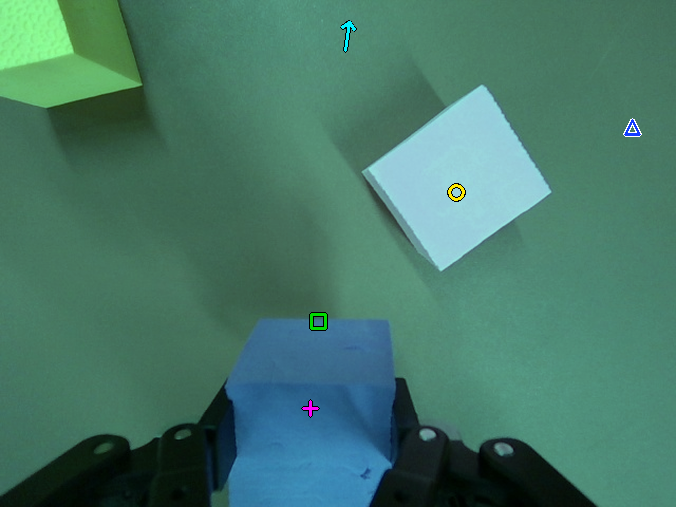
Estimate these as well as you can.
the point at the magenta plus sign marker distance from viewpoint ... 5.3 in.
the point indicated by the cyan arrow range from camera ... 9.0 in.
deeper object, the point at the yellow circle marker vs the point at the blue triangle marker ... The point at the blue triangle marker.
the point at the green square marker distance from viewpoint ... 7.1 in.
